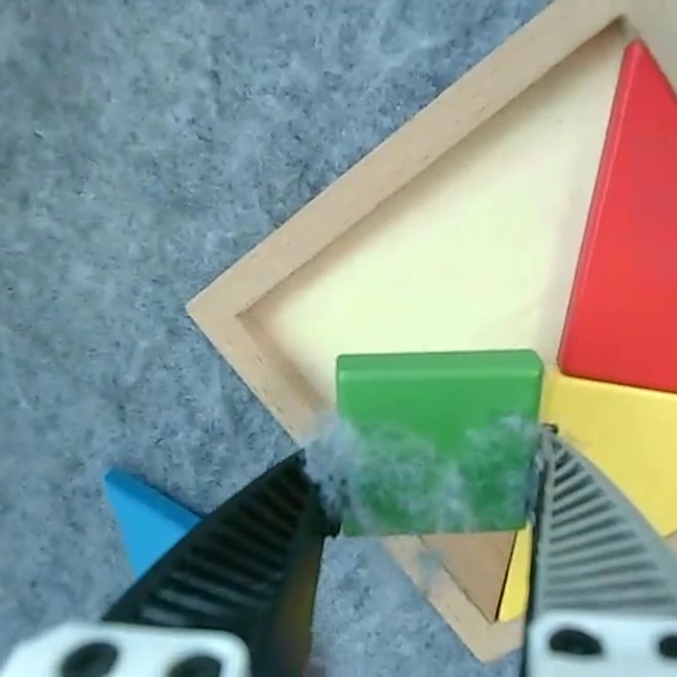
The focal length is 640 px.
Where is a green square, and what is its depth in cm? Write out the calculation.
Pixel: (443, 423)
Endpoints: (348, 445), (537, 439)
Size in pixels = sqrt((537 - 348)^2 + (445 - 439)^2) = 189 px
Actual size: about 3.4 cm
Depth = focal length * actual size / size in pixels = 640 * 3.4 / 189 = 11.5 cm
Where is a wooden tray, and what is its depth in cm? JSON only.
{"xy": [440, 246], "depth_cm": 14.3}
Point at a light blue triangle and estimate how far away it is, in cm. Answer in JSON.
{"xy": [155, 522], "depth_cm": 16.8}
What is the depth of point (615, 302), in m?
0.135
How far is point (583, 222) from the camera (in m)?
0.138
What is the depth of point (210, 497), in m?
0.173
